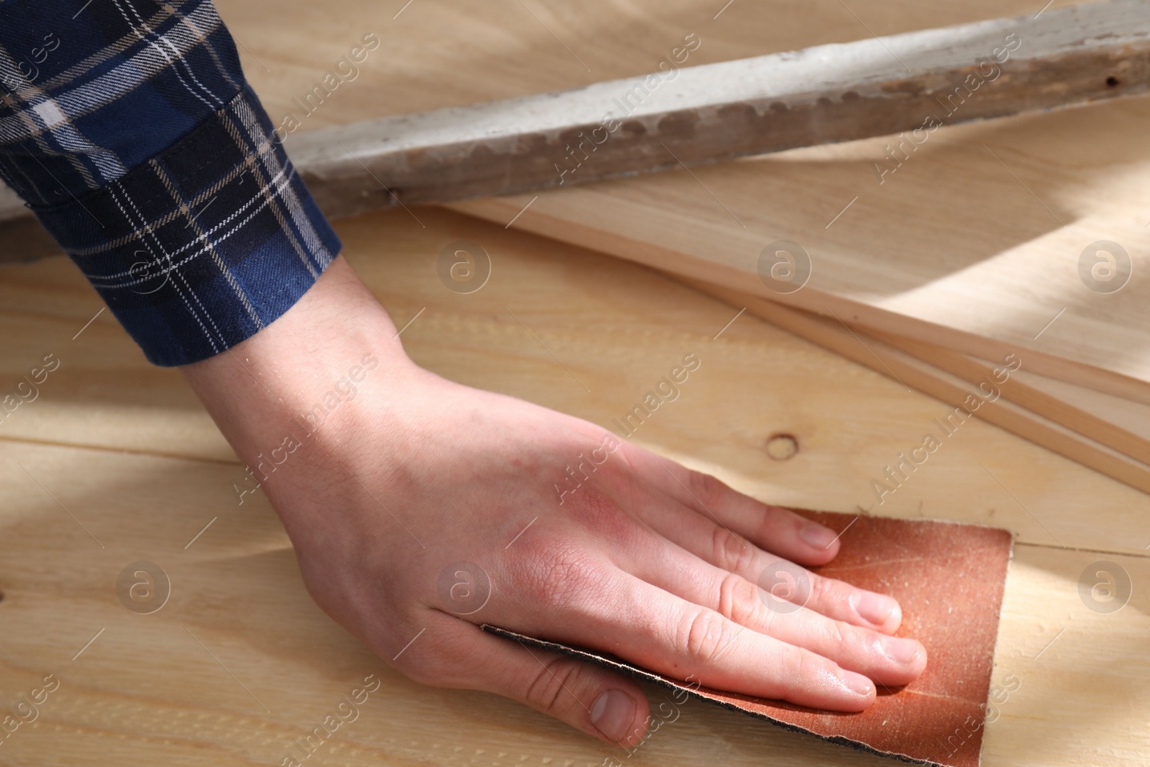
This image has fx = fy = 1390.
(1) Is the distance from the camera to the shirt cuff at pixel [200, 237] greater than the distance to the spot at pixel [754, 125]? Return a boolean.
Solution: False
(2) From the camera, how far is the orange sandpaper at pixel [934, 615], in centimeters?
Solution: About 41.5 cm.
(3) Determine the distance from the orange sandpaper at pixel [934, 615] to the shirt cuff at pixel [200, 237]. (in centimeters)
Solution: About 24.3 cm.
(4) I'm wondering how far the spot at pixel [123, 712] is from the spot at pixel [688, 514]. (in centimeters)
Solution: About 18.4 cm.
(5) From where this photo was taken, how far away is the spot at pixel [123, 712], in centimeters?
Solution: About 42.5 cm.
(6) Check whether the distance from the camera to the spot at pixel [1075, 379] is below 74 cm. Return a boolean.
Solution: True
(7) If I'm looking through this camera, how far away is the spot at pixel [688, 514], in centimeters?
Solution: About 43.5 cm.
